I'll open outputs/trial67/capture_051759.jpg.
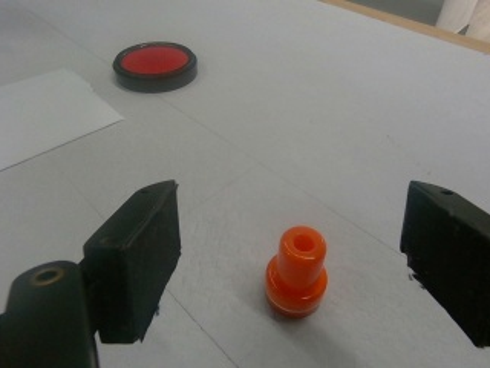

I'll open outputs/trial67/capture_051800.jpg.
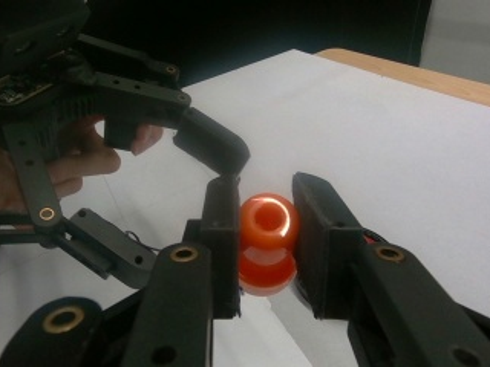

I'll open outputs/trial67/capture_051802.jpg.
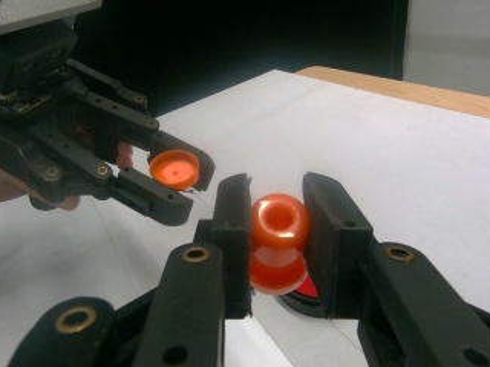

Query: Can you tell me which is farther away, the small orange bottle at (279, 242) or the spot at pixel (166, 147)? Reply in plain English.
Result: Probably the spot at pixel (166, 147).
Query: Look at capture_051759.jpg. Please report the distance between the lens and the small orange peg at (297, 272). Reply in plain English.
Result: I'd say 12.0 centimeters.
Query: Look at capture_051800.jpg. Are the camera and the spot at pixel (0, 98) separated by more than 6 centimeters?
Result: Yes.
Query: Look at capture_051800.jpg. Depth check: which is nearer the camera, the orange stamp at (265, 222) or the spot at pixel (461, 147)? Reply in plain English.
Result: It looks like the orange stamp at (265, 222) is nearer.
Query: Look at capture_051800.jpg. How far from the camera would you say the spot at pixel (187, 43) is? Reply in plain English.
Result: I'd say 56.6 centimeters.
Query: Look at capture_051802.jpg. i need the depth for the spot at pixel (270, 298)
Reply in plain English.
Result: Roughly 22.7 centimeters.
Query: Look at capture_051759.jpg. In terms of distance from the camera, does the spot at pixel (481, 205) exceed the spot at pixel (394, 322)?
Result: Yes.
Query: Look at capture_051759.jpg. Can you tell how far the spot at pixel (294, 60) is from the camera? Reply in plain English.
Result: Estimated at 31.3 centimeters.
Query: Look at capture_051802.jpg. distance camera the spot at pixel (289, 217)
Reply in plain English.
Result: About 9.4 centimeters from the camera.
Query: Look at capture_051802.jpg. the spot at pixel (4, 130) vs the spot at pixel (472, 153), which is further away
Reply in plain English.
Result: That would be the spot at pixel (472, 153).
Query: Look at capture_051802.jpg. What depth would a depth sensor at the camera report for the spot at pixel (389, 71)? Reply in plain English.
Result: Roughly 125.8 centimeters.
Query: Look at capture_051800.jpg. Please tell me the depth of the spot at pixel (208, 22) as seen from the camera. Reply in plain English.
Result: 58.6 centimeters, roughly.
